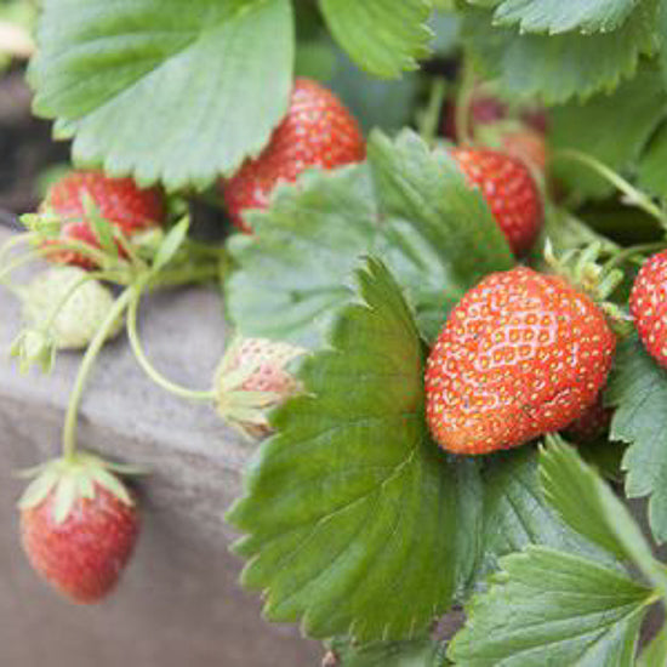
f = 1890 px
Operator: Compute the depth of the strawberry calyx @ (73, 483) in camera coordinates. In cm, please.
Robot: About 38.7 cm from the camera.
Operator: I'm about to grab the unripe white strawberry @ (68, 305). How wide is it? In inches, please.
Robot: About 0.8 in across.
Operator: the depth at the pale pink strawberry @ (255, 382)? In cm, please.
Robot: That's 36.5 cm.
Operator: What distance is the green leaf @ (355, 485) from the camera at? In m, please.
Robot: About 0.331 m.
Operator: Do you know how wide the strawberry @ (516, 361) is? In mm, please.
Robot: It measures about 29 mm.
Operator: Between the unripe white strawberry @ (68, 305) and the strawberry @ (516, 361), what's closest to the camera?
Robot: It looks like the strawberry is nearer.
